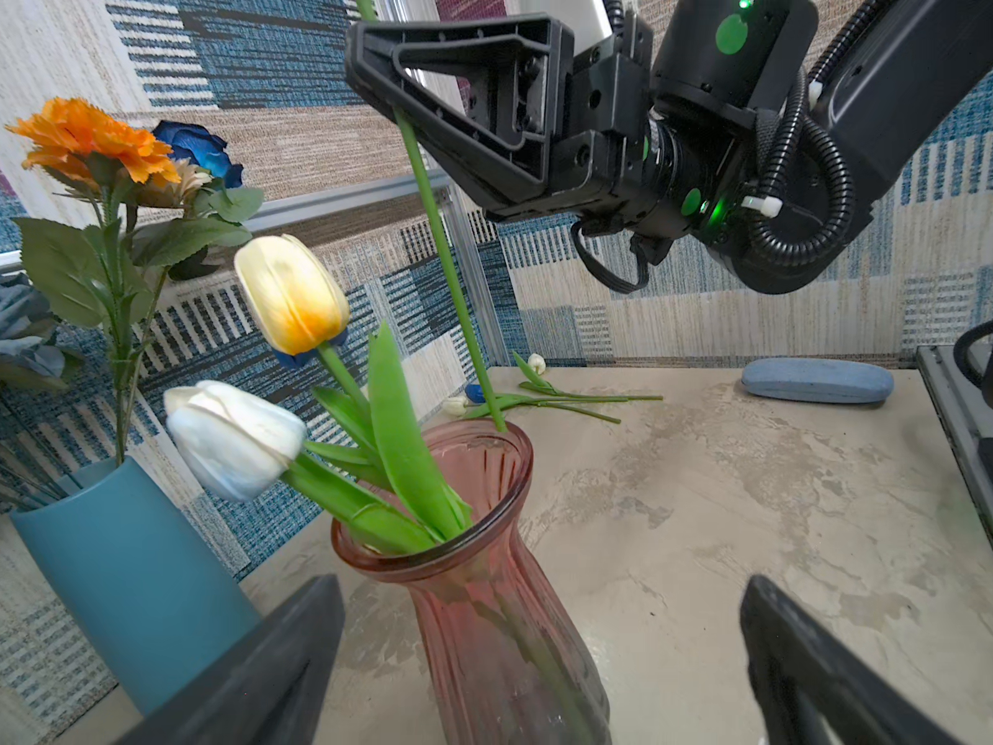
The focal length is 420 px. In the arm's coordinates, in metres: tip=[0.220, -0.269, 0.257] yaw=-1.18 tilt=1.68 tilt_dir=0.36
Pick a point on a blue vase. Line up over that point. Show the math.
Blue vase: at (160, 609)
Going straight down, the gripper lands: below the picture
Offset right in the picture: about -0.349 m
Offset up in the picture: about 0.187 m
Picture right, in the arm's axes = (cos(yaw), sin(yaw)) = (cos(-1.18), sin(-1.18)) = (0.381, -0.925)
Picture up, in the arm's axes = (-sin(yaw), cos(yaw)) = (0.925, 0.381)
Move = offset right * picture right + offset up * picture up = -0.349 * (0.381, -0.925) + 0.187 * (0.925, 0.381) = (0.040, 0.394) m
Target = tip + move = (0.220, -0.269) + (0.040, 0.394) = (0.260, 0.125) m
Length of the move = sqrt(0.040^2 + 0.394^2) = 0.396 m
Lined up already (within 0.02 m)? 0.396 >= 0.02, so no
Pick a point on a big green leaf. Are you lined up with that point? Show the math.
Big green leaf: at (61, 262)
Going straight down, the gripper lands: below the picture
Offset right in the picture: about -0.324 m
Offset up in the picture: about 0.247 m
Picture right, in the arm's axes = (cos(yaw), sin(yaw)) = (cos(-1.18), sin(-1.18)) = (0.381, -0.925)
Picture up, in the arm's axes = (-sin(yaw), cos(yaw)) = (0.925, 0.381)
Move = offset right * picture right + offset up * picture up = -0.324 * (0.381, -0.925) + 0.247 * (0.925, 0.381) = (0.105, 0.394) m
Target = tip + move = (0.220, -0.269) + (0.105, 0.394) = (0.325, 0.125) m
Length of the move = sqrt(0.105^2 + 0.394^2) = 0.408 m
Lined up (within 0.02 m)? 0.408 >= 0.02, so no
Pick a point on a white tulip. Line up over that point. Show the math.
White tulip: at (239, 438)
Going straight down, the gripper lands: below the picture
Offset right in the picture: about -0.095 m
Offset up in the picture: about 0.056 m
Picture right, in the arm's axes = (cos(yaw), sin(yaw)) = (cos(-1.18), sin(-1.18)) = (0.381, -0.925)
Picture up, in the arm's axes = (-sin(yaw), cos(yaw)) = (0.925, 0.381)
Move = offset right * picture right + offset up * picture up = -0.095 * (0.381, -0.925) + 0.056 * (0.925, 0.381) = (0.016, 0.109) m
Target = tip + move = (0.220, -0.269) + (0.016, 0.109) = (0.236, -0.160) m
Length of the move = sqrt(0.016^2 + 0.109^2) = 0.110 m
Lined up already (within 0.02 m)? 0.110 >= 0.02, so no
